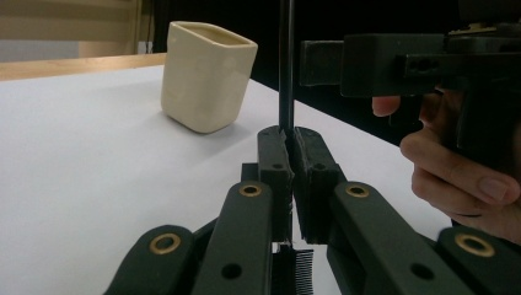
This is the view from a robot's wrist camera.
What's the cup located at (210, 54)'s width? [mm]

95 mm or so.

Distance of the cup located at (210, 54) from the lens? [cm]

Somewhere near 26.8 cm.

